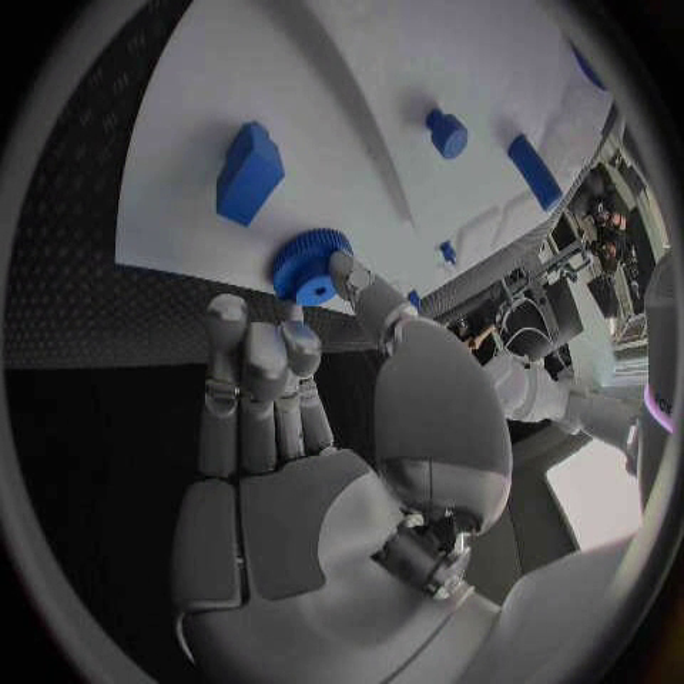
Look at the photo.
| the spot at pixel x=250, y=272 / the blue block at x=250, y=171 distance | 83 millimetres |
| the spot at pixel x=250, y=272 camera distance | 118 millimetres |
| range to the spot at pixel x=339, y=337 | 375 millimetres |
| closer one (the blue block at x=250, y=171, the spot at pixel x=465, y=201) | the blue block at x=250, y=171 |
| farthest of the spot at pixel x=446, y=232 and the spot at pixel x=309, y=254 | the spot at pixel x=446, y=232 |
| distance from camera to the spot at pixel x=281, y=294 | 132 millimetres |
